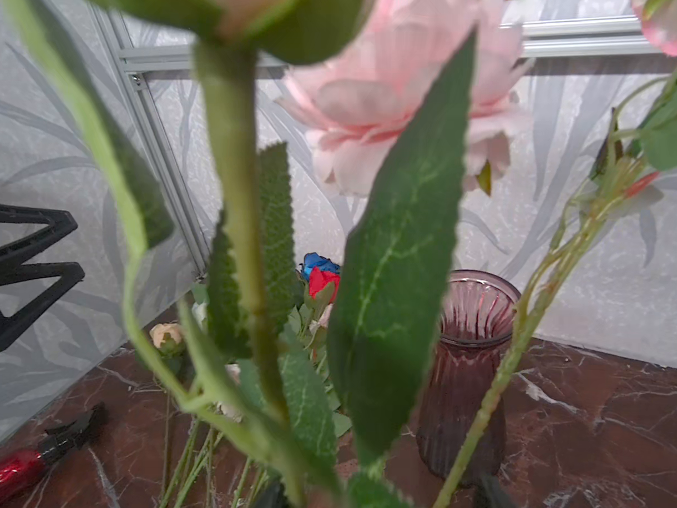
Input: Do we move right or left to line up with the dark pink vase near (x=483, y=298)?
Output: My answer: right.
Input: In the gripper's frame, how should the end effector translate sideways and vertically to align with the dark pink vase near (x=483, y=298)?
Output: Shift 10.6 cm right and 9.2 cm down.
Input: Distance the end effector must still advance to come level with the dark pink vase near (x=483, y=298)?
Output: About 25.5 cm, forward only.
